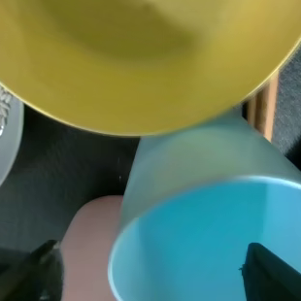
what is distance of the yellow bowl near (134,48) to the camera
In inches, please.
5.6 inches
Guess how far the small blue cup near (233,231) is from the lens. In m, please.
0.150 metres
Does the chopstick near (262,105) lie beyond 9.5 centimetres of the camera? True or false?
true
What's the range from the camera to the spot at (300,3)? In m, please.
0.099 metres
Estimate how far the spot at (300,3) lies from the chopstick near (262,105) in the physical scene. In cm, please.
6.0 centimetres
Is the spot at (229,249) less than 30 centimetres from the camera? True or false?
true
